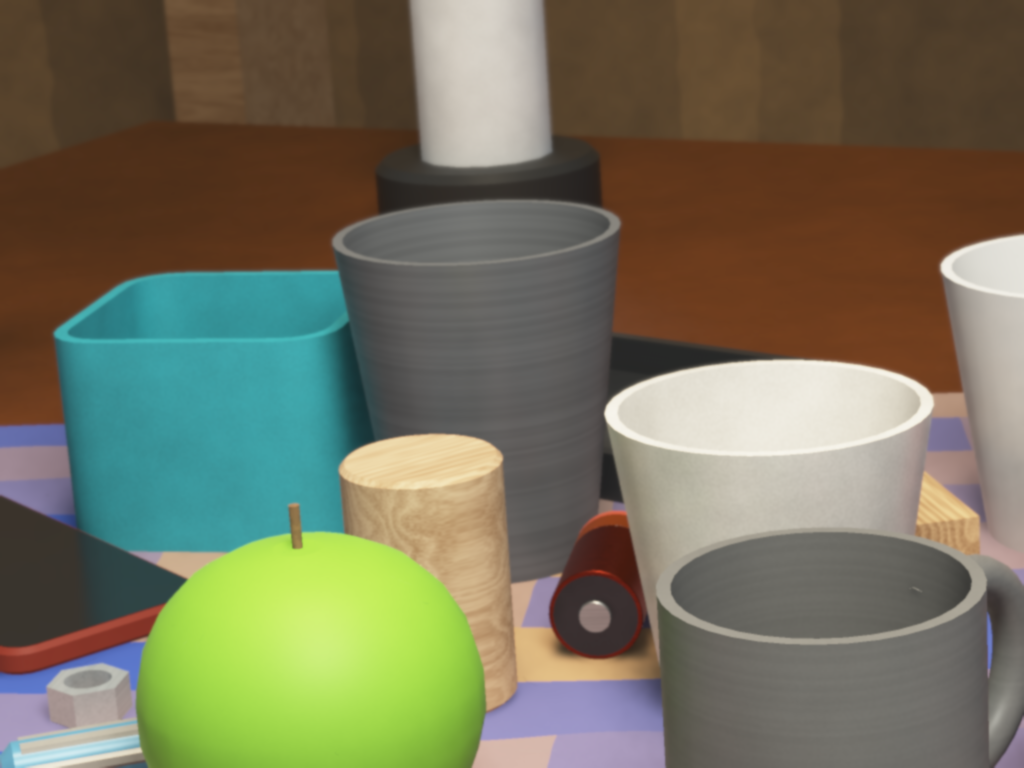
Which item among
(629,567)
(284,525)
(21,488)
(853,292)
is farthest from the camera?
(853,292)

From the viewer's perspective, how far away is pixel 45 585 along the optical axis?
2.499 feet

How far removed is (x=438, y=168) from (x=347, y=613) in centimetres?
66.1

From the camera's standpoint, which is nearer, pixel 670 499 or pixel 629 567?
pixel 670 499

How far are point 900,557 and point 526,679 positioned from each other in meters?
0.164

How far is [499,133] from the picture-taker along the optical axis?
1.198 meters

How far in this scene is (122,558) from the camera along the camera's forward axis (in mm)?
780

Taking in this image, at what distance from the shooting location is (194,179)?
55.04 inches

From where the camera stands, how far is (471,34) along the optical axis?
3.884 ft

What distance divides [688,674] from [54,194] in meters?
0.925

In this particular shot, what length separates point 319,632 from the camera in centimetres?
55.6

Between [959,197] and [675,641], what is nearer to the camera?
[675,641]

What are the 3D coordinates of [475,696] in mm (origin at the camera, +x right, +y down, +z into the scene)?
(-8, 71, 578)

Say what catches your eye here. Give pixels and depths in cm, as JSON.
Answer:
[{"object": "nut", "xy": [89, 695], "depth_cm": 67.4}, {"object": "battery", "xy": [600, 591], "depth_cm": 69.4}]

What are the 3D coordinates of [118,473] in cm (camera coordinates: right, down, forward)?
(-12.4, 2.8, 80.4)

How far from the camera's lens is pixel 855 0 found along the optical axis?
3327 mm

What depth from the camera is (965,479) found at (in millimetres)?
827

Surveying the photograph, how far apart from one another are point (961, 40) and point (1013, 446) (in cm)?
266.6
